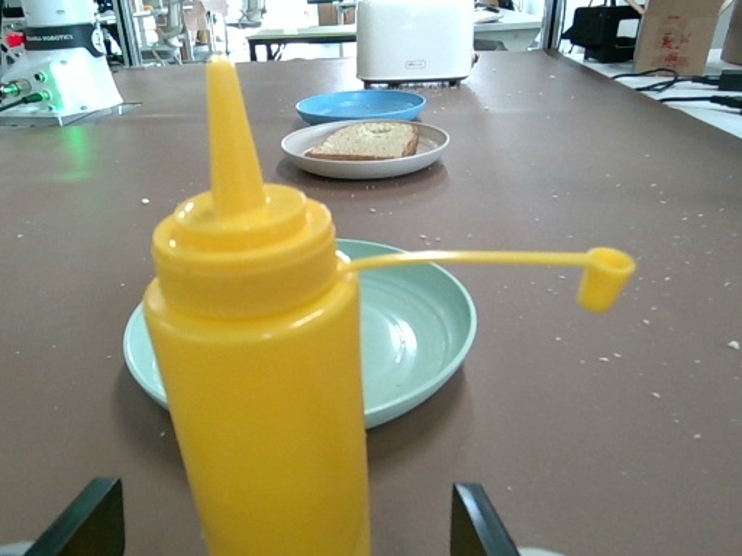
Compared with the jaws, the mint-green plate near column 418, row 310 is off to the right.
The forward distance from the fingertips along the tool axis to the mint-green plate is 0.19 metres.
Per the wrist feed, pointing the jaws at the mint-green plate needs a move up.
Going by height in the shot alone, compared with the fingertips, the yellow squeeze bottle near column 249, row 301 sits higher.
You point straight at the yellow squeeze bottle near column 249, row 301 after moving 0.00 metres left and 0.06 metres up.
